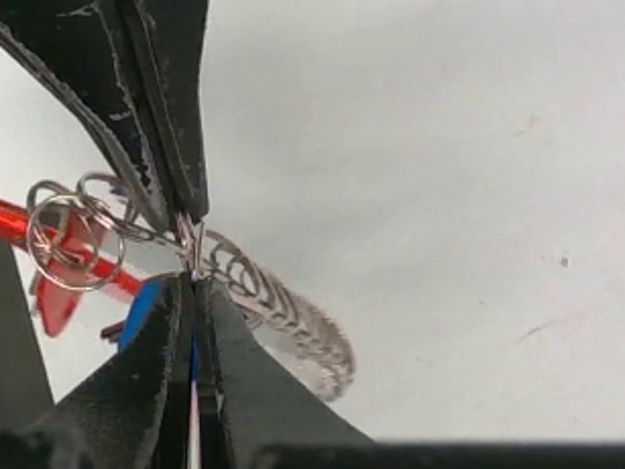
Q1. Estimate the true distance between the spot at (172,417) and the spot at (442,370). Give it in inches. Digits only.
A1. 12.1

Q2. What's the camera's distance to the spot at (526,215)? Give it in inches. Digits only.
A2. 15.6

Q3. Roughly how far is the spot at (283,9) from the spot at (526,215) in the actual scene? Give it in inches. Digits only.
A3. 6.0

Q4. Can you tell if the spot at (467,455) is closer to the camera than the spot at (283,9)? Write 1 for yes and 0 for no.
A4. 1

Q5. please estimate depth for the spot at (442,370)
Give it in inches. Digits only.
A5. 14.9

